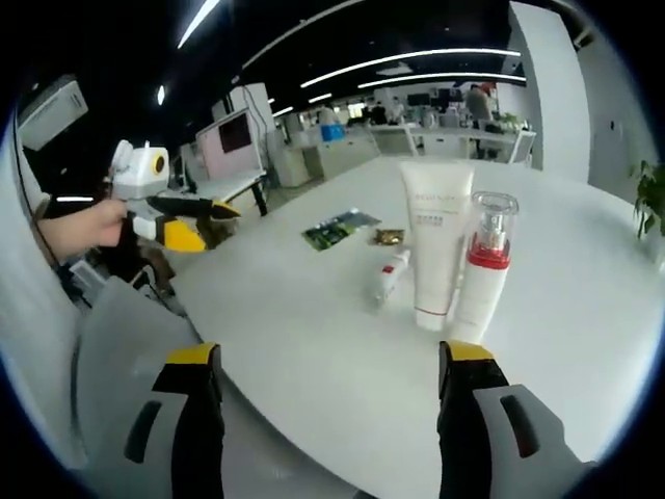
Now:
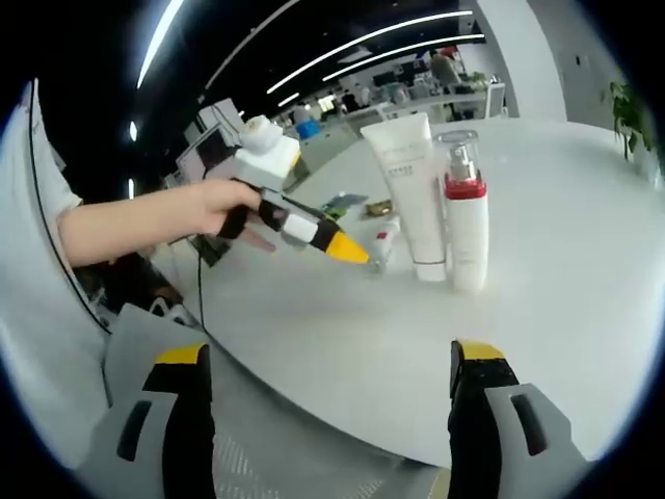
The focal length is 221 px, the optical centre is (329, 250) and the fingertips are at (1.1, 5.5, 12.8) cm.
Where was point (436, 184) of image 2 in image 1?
[462, 242]
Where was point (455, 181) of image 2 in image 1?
[481, 245]
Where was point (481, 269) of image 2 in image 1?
[480, 332]
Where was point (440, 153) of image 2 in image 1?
[475, 214]
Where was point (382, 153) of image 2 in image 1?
[416, 195]
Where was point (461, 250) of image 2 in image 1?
[466, 310]
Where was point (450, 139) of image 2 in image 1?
[489, 203]
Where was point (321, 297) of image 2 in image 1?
[313, 315]
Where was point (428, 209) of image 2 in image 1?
[446, 263]
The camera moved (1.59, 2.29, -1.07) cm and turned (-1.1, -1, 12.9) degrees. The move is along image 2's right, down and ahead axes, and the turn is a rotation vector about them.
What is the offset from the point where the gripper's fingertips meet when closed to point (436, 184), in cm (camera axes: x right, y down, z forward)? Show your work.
In image 1: (462, 242)
Lens distortion: too large to triangulate
Depth ≈ 17.3 cm
Right of the camera ≈ 9.5 cm
Down from the camera ≈ -5.8 cm
From the fingertips = (right, down, depth) - fingertips = (9.5, -5.8, 17.3) - (1.1, 5.5, 12.8) = (8.4, -11.3, 4.5) cm
Is that point where the fingertips would close? no
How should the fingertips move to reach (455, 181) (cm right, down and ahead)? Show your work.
In image 1: (481, 245)
Lens distortion: too large to triangulate
Depth ≈ 14.9 cm
Right of the camera ≈ 10.1 cm
Down from the camera ≈ -5.5 cm
From the fingertips = (right, down, depth) - fingertips = (10.1, -5.5, 14.9) - (1.1, 5.5, 12.8) = (9.0, -11.0, 2.1) cm
Is that point where the fingertips would close? no
